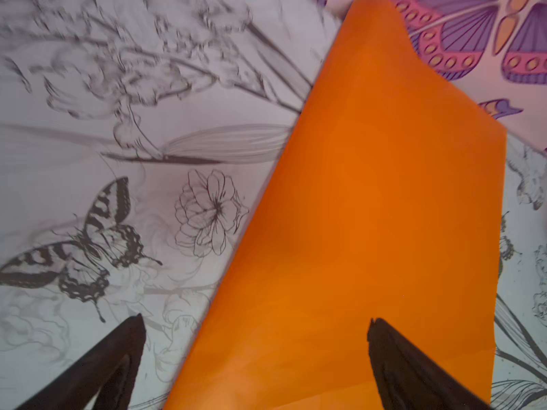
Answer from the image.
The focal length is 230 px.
Operator: Distance of the point at (305, 244) from the lens?
A) 10 cm B) 20 cm
Robot: B
Operator: Estimate the distance between the camera and the point at (33, 64).
A) 2 cm B) 8 cm C) 4 cm D) 15 cm
Robot: D
Operator: Which one is more in the foreground, the point at (406, 41) or the point at (399, 191)?
A) the point at (399, 191) B) the point at (406, 41)
Robot: A
Operator: Guess how far the point at (29, 53) is from the lens.
A) 15 cm B) 68 cm C) 32 cm D) 146 cm
Robot: A
Operator: Looking at this photo, would you say the point at (24, 46) is nearer to the camera than the point at (260, 33)?
A) No B) Yes
Robot: B
